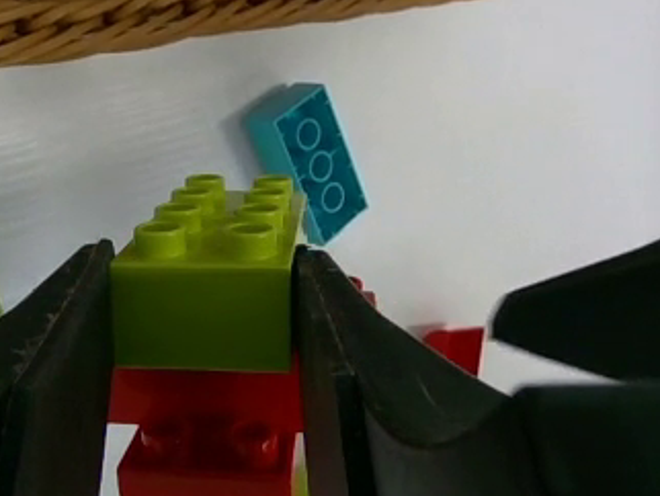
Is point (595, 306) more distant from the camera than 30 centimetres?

nope

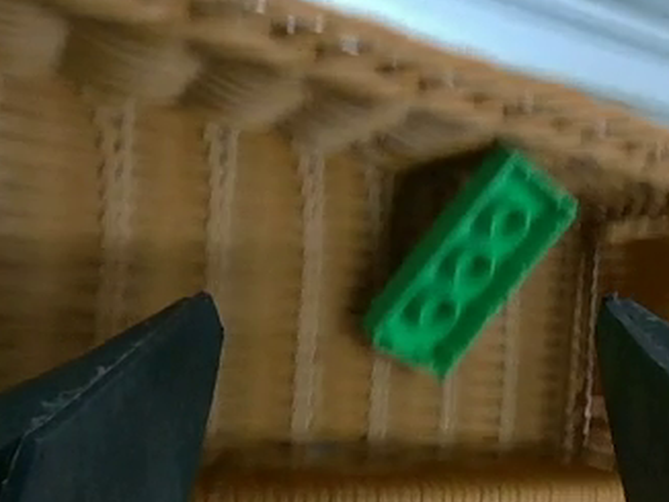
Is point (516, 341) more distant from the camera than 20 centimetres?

yep

